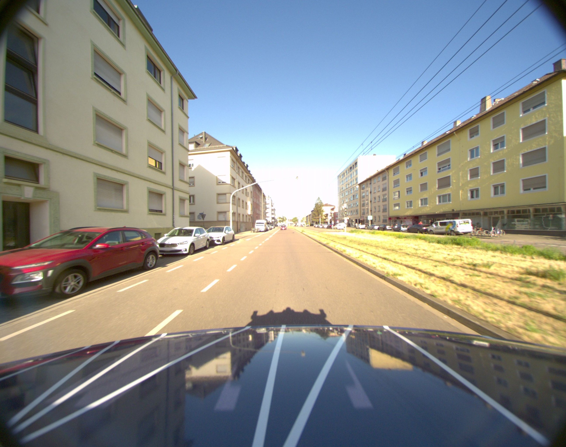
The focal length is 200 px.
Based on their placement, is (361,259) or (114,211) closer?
(361,259)

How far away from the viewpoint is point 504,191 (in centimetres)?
2343

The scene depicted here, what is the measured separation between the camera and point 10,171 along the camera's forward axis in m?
6.76

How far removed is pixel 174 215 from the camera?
16096 mm

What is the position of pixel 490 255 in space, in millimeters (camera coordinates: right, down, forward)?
(8834, 1260, 8520)

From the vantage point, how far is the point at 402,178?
44.2 m

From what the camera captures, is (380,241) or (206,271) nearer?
(206,271)

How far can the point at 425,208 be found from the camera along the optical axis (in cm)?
3697

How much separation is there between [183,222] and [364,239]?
16.3m

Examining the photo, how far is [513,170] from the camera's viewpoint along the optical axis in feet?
73.9

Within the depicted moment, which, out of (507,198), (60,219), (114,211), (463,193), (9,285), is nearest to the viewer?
(9,285)

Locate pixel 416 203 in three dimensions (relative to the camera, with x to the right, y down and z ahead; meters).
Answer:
(26.26, -4.49, 39.53)

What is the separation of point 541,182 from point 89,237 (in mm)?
35121

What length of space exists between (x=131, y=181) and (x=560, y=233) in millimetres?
35889

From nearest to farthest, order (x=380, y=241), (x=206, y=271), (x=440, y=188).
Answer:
(x=206, y=271) → (x=380, y=241) → (x=440, y=188)

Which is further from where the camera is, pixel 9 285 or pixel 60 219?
pixel 60 219

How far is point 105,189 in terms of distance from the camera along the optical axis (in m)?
10.2

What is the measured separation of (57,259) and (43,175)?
554cm

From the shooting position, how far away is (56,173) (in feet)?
25.7

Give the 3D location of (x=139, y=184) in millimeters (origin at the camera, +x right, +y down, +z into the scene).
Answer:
(-8966, -2570, 12355)

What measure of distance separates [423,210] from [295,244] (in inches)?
1328

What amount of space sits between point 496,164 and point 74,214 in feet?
129

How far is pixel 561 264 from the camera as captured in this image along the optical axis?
21.0 feet
